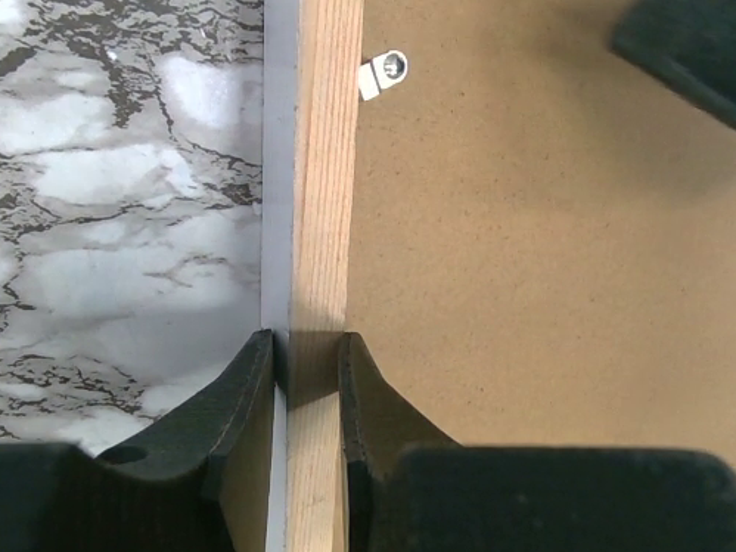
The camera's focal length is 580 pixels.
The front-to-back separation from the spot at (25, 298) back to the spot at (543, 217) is 0.05 meters.
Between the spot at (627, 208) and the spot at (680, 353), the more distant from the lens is the spot at (680, 353).
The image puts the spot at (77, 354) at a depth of 0.13 meters.
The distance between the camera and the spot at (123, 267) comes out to 0.13 meters.
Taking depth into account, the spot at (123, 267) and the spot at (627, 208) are 0.16 meters apart.
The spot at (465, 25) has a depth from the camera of 0.14 meters.
